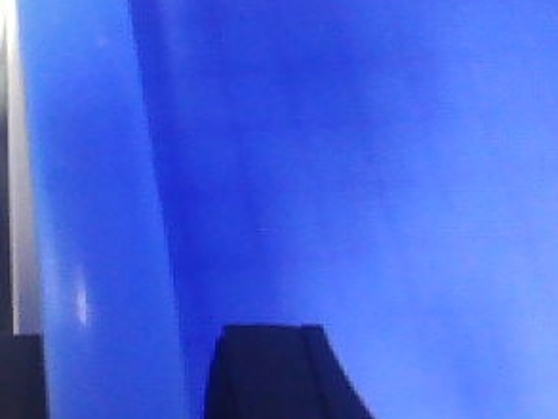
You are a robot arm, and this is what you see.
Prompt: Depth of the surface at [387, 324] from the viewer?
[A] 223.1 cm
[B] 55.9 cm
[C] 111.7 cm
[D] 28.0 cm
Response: D

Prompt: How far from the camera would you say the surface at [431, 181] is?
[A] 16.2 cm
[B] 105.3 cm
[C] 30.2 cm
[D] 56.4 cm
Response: C

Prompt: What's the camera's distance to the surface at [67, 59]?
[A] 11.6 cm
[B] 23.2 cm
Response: A

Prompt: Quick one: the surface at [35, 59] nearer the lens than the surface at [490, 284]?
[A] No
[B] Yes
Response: B

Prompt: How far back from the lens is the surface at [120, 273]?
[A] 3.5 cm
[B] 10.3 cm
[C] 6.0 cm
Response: B

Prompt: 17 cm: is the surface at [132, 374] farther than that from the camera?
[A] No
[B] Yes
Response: A

